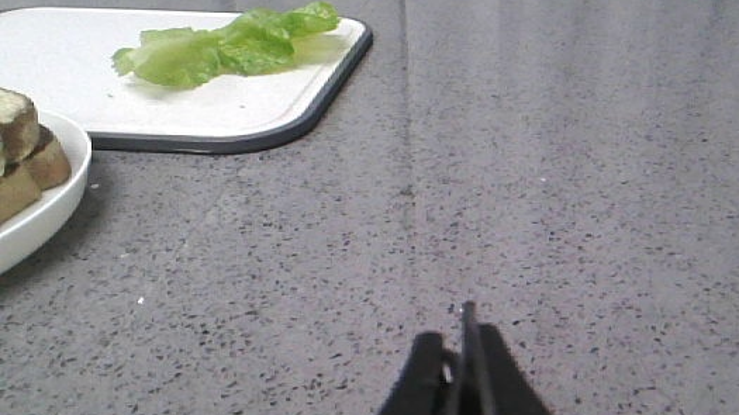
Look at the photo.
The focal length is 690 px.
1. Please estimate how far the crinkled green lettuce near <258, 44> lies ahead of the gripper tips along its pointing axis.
approximately 0.35 m
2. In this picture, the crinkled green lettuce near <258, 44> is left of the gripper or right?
left
